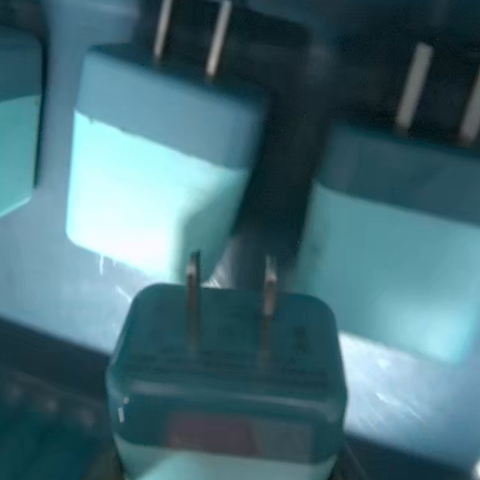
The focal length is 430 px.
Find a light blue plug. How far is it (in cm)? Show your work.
Pixel: (226, 405)
Opposite edges: (109, 401), (342, 424)
Apparent size = sqrt((342 - 109)^2 + (424 - 401)^2) = 234 px
Actual size ≈ 3.8 cm
Distance from the camera = focal length * actual size / apparent size = 430 * 3.8 / 234 = 7.0 cm
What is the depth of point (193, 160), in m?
0.090
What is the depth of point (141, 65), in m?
0.089
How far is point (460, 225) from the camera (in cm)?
8.3
